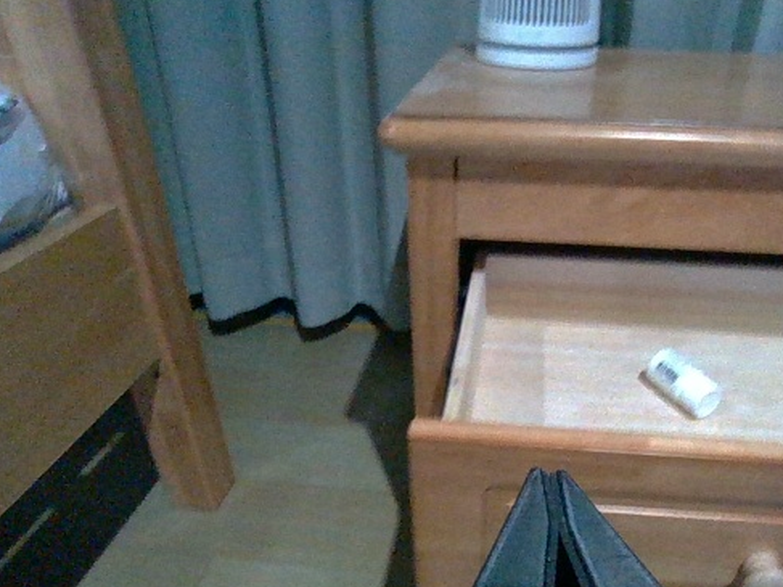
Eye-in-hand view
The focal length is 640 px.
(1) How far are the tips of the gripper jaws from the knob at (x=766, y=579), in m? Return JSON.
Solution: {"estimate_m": 0.262}
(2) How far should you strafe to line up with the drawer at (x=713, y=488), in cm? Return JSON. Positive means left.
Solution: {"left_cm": -9.8}
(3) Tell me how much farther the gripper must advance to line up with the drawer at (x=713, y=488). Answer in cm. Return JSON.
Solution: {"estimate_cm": 15.2}
